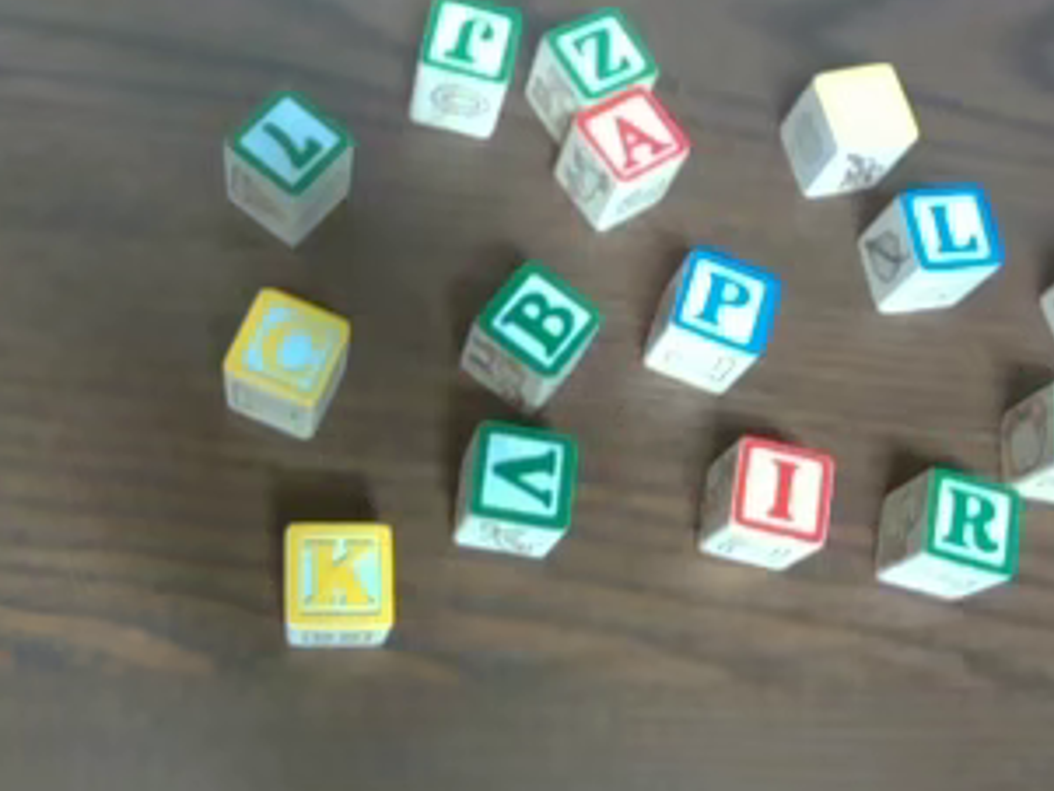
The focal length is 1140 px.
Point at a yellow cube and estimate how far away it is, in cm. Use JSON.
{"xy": [288, 348], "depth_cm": 33.6}
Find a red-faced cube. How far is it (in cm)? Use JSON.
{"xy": [765, 505], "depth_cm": 34.1}
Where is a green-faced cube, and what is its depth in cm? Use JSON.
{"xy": [288, 152], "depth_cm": 35.3}
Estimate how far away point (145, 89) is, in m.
0.388
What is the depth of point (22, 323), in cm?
36.1
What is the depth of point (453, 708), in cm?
34.5
